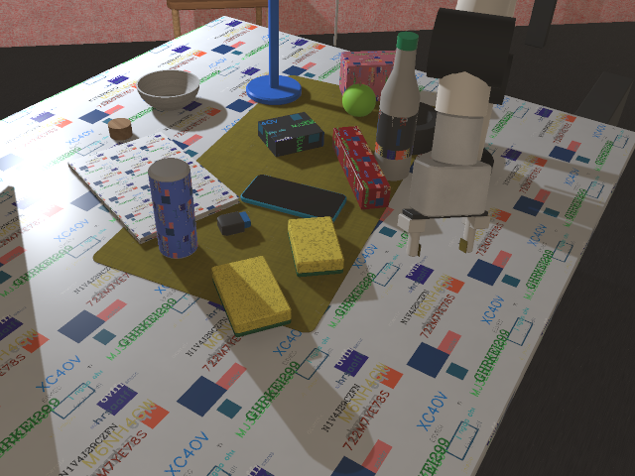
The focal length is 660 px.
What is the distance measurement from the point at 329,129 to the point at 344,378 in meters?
0.566

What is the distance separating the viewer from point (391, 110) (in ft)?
3.274

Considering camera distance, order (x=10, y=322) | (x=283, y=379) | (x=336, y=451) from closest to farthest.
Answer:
1. (x=336, y=451)
2. (x=283, y=379)
3. (x=10, y=322)

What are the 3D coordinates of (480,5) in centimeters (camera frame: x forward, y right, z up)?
(72.1, 17.8, 25.3)

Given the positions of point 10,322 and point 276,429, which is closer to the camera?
point 276,429

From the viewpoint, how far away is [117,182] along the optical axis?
1.024m

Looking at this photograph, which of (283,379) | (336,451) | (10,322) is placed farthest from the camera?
(10,322)

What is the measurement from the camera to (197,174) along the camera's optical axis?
3.449 ft

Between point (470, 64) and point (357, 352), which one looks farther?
point (357, 352)

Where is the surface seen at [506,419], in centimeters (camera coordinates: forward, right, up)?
(168.0, 47.9, -46.2)

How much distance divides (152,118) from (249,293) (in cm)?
52.5

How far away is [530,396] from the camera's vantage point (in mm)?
1742

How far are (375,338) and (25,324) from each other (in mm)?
425

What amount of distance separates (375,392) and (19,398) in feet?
1.278

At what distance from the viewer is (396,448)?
0.687 metres

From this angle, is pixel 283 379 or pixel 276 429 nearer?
pixel 276 429

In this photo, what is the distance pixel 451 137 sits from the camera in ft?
2.419

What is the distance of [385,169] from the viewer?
41.84 inches

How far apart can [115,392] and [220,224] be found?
29.6 cm

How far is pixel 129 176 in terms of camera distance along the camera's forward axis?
1040mm

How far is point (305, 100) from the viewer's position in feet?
4.195

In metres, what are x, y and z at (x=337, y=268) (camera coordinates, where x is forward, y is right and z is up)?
(0.886, 0.027, -0.040)

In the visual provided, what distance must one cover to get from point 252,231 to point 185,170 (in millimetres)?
162
